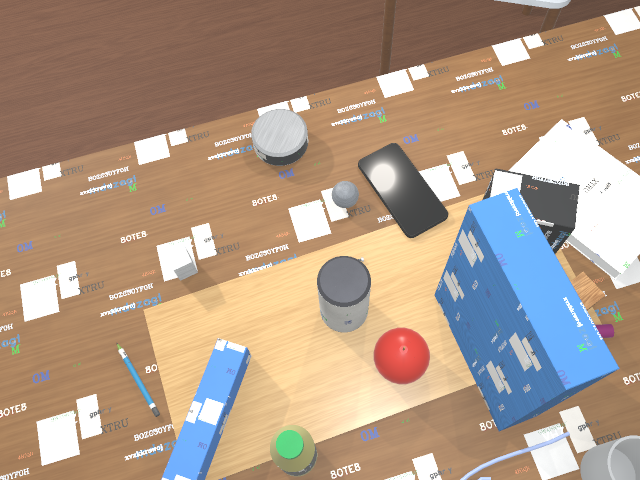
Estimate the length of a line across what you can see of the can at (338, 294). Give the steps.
Real span: about 6.1 cm
Opposite edges: (318, 294), (369, 294)
Apparent span = 369 - 318 = 51 px
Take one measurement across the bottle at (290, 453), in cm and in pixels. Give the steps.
Real span: about 4.8 cm
Opposite edges: (278, 466), (309, 435)
Apparent span = sqrt((309 - 278)^2 + (466 - 435)^2) = 44 px
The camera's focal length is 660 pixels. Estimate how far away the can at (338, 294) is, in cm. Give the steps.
Depth = focal length * real span / apparent span = 660 * 6.1 / 51 = 78.9 cm
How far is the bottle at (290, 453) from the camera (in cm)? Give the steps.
Depth = focal length * real span / apparent span = 660 * 4.8 / 44 = 72.0 cm
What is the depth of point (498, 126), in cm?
101.9
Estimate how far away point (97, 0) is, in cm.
212.2
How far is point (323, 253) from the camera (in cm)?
94.3
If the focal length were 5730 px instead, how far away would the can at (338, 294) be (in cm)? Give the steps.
Depth = focal length * real span / apparent span = 5730 * 6.1 / 51 = 685.4 cm
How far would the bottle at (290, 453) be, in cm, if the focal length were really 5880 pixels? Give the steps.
Depth = focal length * real span / apparent span = 5880 * 4.8 / 44 = 641.5 cm
